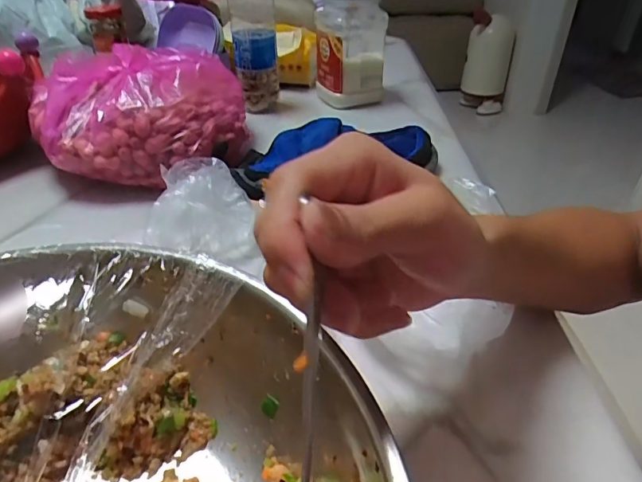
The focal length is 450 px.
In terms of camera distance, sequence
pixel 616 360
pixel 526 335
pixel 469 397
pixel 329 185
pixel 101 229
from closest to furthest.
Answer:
pixel 329 185, pixel 469 397, pixel 526 335, pixel 101 229, pixel 616 360

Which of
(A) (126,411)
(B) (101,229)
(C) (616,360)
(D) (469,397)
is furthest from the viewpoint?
(C) (616,360)

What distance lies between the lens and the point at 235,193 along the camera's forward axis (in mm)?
456

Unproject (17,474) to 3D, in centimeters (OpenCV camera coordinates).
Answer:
(-15.8, 12.1, 23.3)

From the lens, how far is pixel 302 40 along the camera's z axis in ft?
2.337

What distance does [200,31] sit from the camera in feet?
2.307

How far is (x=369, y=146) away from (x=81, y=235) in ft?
1.137

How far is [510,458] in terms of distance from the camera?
0.842 ft

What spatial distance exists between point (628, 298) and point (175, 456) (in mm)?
363

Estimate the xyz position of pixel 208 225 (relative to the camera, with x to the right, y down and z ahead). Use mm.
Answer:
(-103, -15, 410)

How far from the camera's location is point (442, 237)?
178 mm

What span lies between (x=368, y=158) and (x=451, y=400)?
0.181 m

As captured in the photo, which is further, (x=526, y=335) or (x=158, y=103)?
(x=158, y=103)

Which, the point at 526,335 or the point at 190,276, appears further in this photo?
the point at 526,335

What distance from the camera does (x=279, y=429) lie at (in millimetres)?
241

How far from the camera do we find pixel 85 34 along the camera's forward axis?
32.52 inches

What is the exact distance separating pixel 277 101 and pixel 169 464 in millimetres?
538

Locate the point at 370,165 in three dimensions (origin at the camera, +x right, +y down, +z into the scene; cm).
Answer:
(2.0, -3.1, 18.4)

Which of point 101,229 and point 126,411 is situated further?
point 101,229

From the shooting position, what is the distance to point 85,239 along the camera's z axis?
430 mm

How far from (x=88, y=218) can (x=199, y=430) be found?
0.919 ft

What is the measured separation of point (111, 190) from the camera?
0.493 metres
